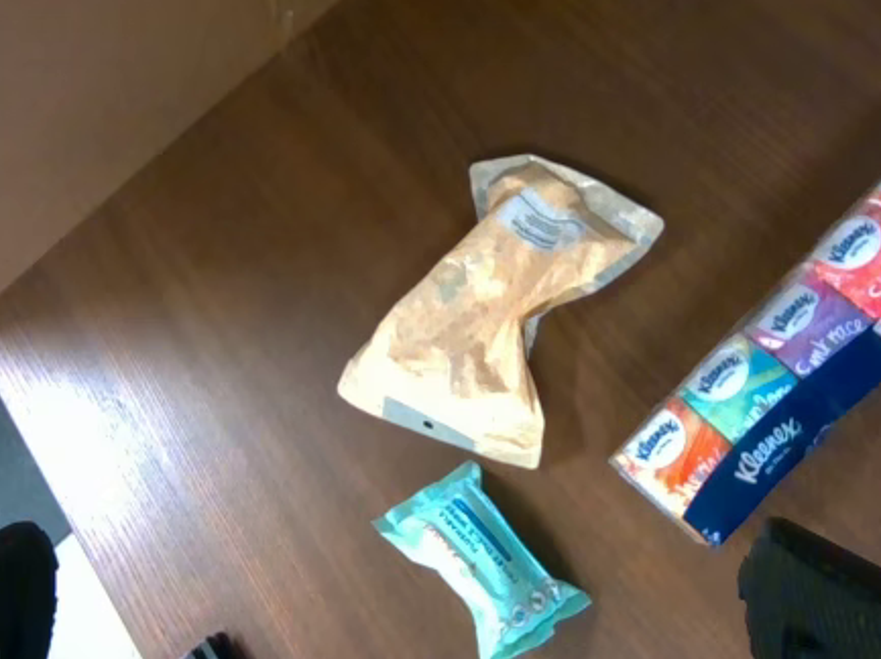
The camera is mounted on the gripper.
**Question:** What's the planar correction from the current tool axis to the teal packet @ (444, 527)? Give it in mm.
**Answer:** 12 mm right, then 219 mm down

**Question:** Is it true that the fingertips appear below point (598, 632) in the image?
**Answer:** nope

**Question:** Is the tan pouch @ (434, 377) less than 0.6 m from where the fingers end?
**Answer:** yep

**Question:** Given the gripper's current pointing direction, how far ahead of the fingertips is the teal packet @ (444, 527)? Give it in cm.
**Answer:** 24.1 cm

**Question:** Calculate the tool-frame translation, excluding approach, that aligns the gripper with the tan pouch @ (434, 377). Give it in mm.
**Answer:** 6 mm right, then 155 mm down

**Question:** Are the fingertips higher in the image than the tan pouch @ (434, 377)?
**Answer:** nope

